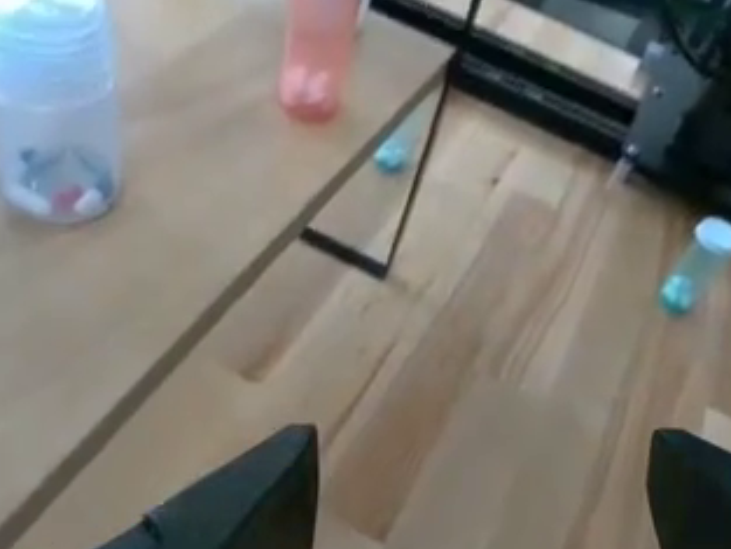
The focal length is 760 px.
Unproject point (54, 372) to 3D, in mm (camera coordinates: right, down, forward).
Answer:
(-77, 25, 194)

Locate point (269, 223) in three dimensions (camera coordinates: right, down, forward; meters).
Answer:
(-0.030, -0.016, 0.246)

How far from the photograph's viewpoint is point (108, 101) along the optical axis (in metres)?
0.215

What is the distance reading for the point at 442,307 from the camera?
44.2 cm

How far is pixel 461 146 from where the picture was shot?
0.561m

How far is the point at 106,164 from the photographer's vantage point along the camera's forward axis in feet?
0.742

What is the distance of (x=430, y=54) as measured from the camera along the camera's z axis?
1.119 feet

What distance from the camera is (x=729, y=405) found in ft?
1.406

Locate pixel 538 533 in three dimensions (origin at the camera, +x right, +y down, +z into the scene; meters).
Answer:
(0.083, 0.124, 0.348)

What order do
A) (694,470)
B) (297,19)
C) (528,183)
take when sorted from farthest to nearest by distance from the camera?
1. (528,183)
2. (297,19)
3. (694,470)

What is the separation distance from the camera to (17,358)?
0.195 meters

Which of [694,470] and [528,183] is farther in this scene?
[528,183]

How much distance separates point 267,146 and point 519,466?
0.207 meters

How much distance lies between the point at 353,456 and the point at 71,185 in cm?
19.3

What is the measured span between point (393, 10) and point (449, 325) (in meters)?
0.330

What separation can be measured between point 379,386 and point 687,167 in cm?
32.0

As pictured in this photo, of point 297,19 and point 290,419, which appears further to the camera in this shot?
point 290,419

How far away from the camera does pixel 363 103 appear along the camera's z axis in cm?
30.3

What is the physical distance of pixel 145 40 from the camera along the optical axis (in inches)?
11.91

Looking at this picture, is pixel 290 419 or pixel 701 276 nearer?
pixel 290 419

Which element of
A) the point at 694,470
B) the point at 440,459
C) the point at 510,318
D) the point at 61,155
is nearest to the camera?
the point at 694,470

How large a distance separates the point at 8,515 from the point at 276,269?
10.97 inches

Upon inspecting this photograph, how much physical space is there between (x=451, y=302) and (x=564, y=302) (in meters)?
0.075
